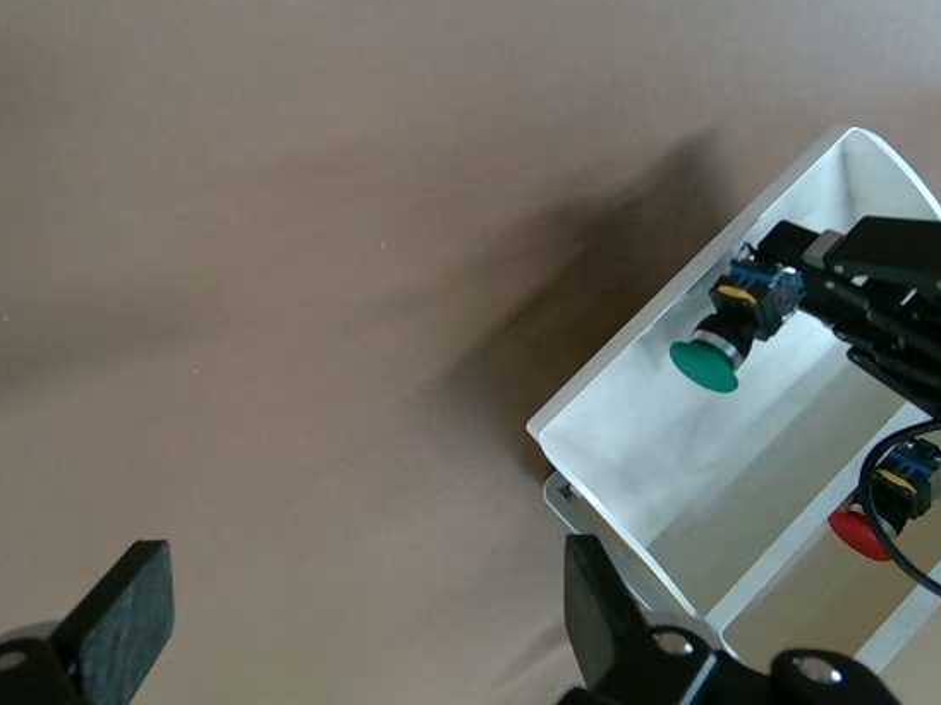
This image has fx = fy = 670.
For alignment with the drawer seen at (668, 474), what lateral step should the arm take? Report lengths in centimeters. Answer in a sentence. The sideways correction needed to align the end effector with the drawer seen at (668, 474) is 18.2 centimeters right.
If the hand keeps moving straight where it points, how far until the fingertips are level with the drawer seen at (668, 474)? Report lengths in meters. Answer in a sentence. Along the gripper's pointing direction, the drawer seen at (668, 474) lies ahead of the fingertips by 0.278 meters.
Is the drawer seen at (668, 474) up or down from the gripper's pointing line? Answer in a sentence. In the gripper's own frame, the vertical direction toward the drawer seen at (668, 474) is down.
